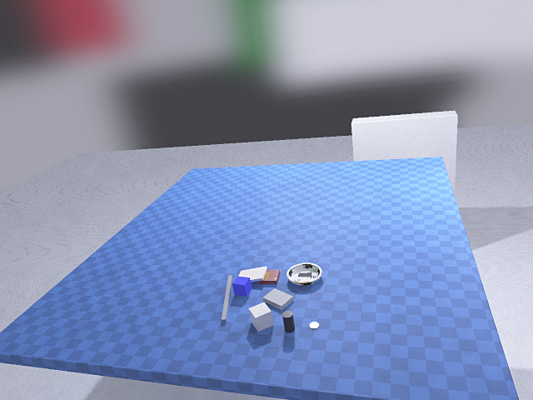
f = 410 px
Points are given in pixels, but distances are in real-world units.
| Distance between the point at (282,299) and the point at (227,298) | 0.135 m |
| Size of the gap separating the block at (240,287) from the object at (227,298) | 0.011 m |
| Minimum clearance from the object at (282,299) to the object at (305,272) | 0.038 m |
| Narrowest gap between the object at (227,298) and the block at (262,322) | 0.057 m |
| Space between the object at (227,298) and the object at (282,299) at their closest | 0.082 m |
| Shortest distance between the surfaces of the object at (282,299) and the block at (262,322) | 0.032 m |
